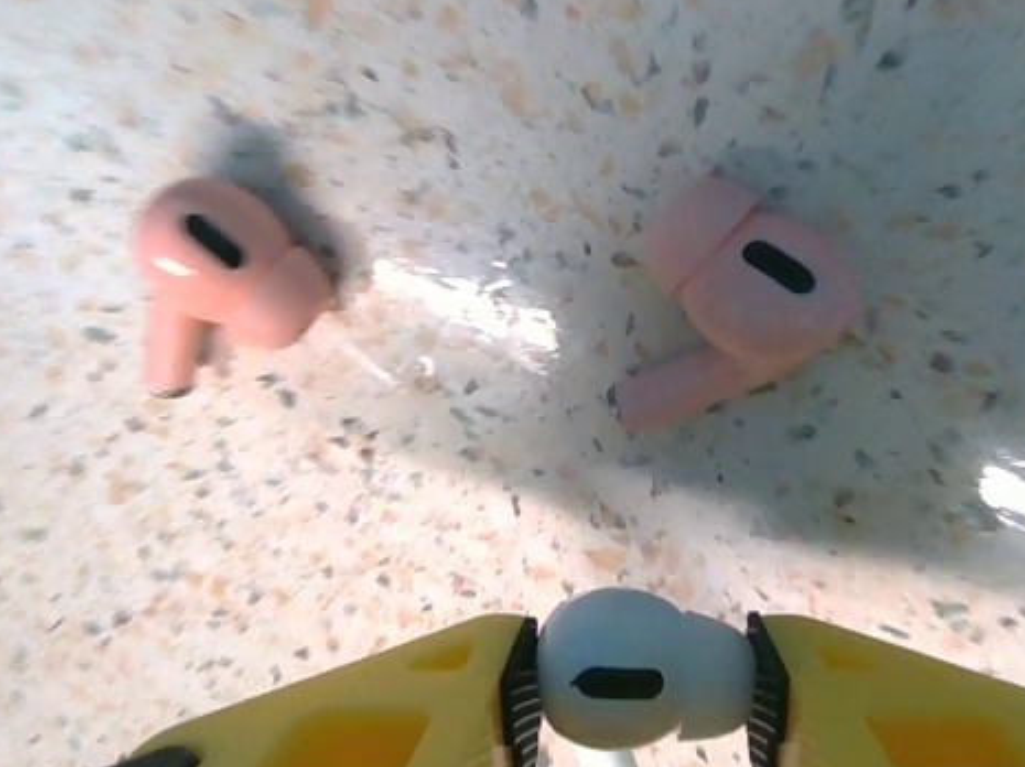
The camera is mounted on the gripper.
In this picture, the salmon-pink earbud seen at (219, 267) is positioned, with respect to the white earbud seen at (622, 675), to the left.
The way the white earbud seen at (622, 675) must go, vertically in the frame, to land at the salmon-pink earbud seen at (219, 267) is up.
